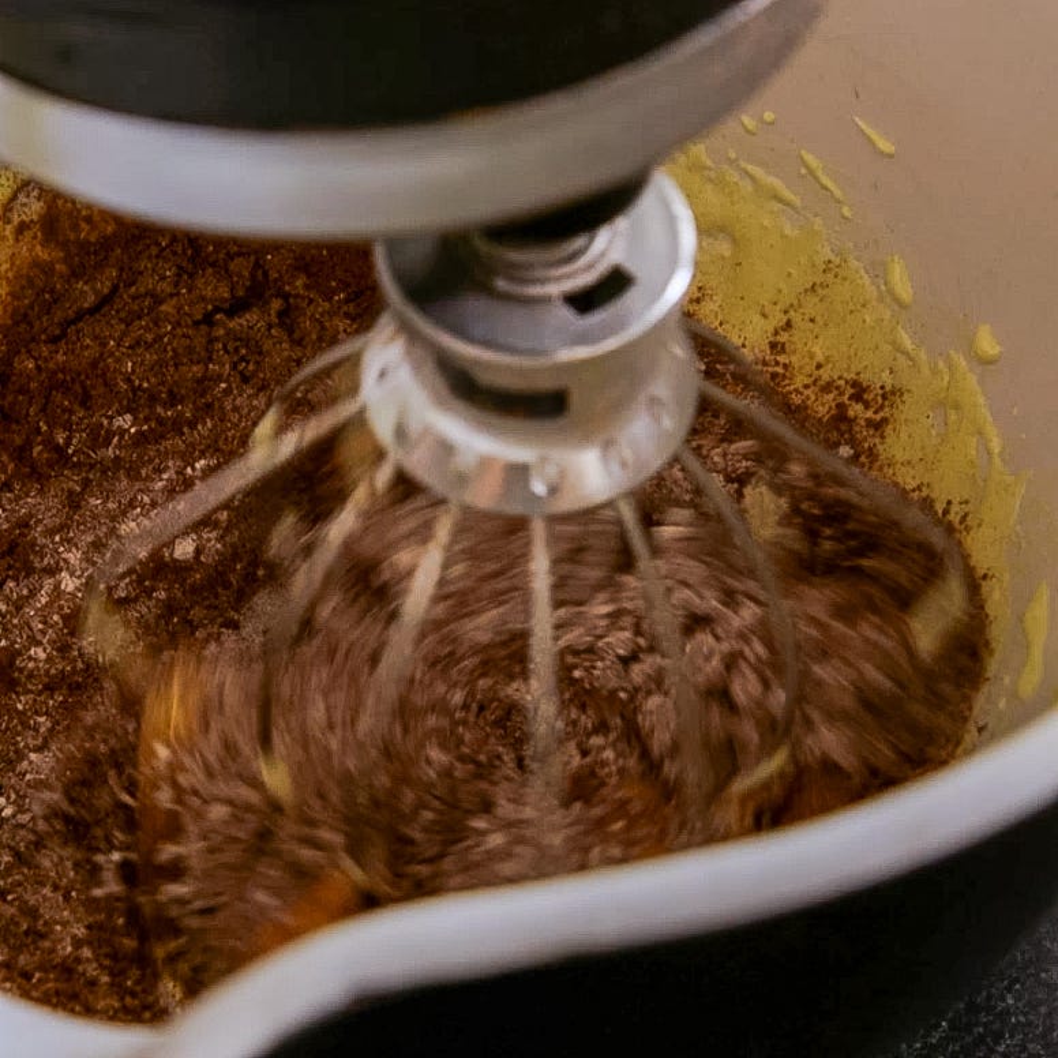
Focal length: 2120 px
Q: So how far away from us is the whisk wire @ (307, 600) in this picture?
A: 13.0 inches
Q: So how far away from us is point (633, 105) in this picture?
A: 7.8 inches
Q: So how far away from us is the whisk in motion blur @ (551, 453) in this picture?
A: 10.1 inches
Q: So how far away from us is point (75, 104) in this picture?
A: 7.8 inches
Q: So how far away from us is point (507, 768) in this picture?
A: 12.8 inches
